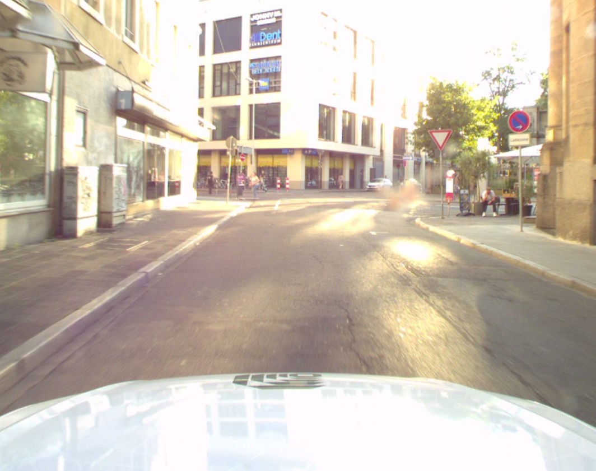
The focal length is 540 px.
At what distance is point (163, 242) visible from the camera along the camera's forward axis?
11.0 m

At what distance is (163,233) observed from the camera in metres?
12.7

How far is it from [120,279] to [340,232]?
24.7 feet

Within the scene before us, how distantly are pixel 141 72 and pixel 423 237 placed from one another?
398 inches

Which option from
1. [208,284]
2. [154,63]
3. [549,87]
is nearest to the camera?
[208,284]

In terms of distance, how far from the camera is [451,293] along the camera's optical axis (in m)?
7.11

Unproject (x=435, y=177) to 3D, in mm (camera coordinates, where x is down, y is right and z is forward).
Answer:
(-4849, 11161, 44996)

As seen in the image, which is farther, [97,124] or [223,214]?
[223,214]

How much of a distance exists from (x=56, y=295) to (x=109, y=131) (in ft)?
28.6

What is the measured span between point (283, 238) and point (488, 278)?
5.43m

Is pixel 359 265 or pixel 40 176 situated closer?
pixel 359 265

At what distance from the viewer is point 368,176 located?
6373cm

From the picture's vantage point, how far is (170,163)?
23.7 m

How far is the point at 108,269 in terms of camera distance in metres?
7.86

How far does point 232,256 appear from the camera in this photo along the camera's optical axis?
9.92 m

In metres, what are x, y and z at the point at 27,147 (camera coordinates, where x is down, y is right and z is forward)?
(-1.79, -5.58, 10.74)

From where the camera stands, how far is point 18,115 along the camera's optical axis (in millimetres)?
10655

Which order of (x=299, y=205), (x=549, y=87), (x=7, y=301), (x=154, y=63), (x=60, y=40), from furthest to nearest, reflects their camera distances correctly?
1. (x=299, y=205)
2. (x=154, y=63)
3. (x=549, y=87)
4. (x=60, y=40)
5. (x=7, y=301)

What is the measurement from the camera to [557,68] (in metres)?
15.2

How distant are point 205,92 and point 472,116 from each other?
2620 cm

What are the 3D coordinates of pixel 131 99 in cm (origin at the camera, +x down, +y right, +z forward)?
(-368, -462, 1441)

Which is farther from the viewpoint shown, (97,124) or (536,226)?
(536,226)

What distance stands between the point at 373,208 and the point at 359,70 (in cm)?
3582
